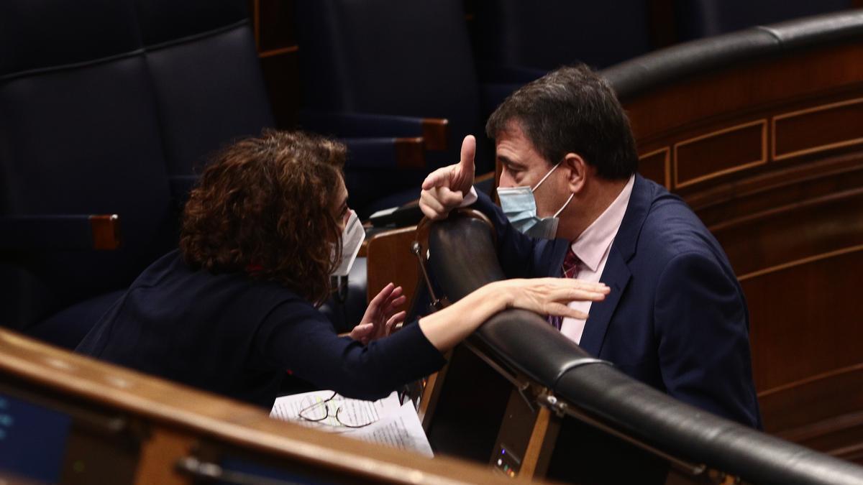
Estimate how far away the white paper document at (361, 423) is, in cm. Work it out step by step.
Endpoints: (270, 412), (433, 452)
Physical size ≈ 27.7 cm
Size in the image = sqrt((433 - 270)^2 + (452 - 412)^2) = 168 px
Focal length ≈ 7250 px
Depth = focal length * physical size / size in the image = 7250 * 27.7 / 168 = 1195.4 cm
